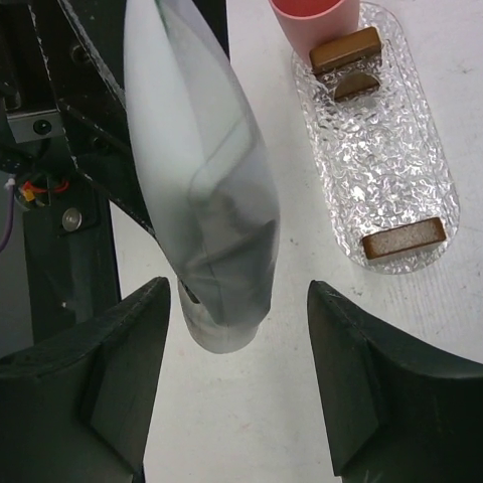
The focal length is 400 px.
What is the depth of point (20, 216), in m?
0.540
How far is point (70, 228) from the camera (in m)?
0.497
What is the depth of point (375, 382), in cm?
7.5
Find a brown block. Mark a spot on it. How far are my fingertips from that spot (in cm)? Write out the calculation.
Where the fingertips would meet: at (236, 290), depth ≈ 14.9 cm
Brown block: at (361, 44), depth ≈ 33.0 cm
Ahead = object depth − fingertip depth = 33.0 − 14.9 = 18.1 cm
Right of the fingertips ≈ 10.1 cm
Down from the fingertips ≈ -18.3 cm
Straight-line distance = √(ahead² + right² + down²) = √(18.1² + 10.1² + (-18.3)²) = 27.6 cm
